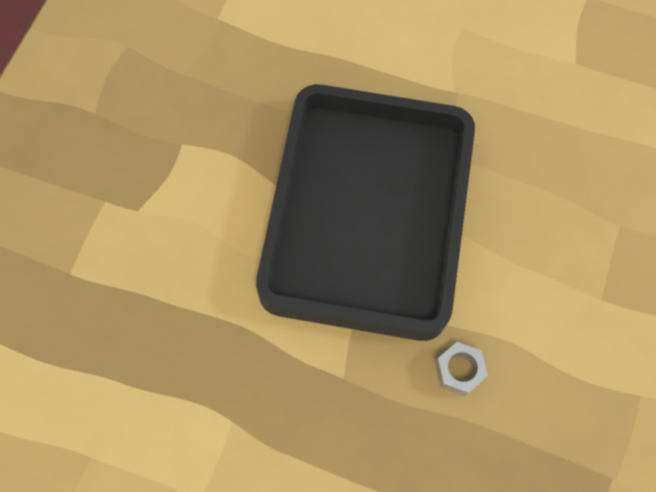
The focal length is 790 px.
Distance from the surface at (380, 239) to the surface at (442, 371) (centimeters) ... 7 centimetres
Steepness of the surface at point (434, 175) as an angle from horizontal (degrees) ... 0°
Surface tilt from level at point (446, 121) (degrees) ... 90°
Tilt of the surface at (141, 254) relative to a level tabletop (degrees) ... 0°
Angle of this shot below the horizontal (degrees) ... 70°
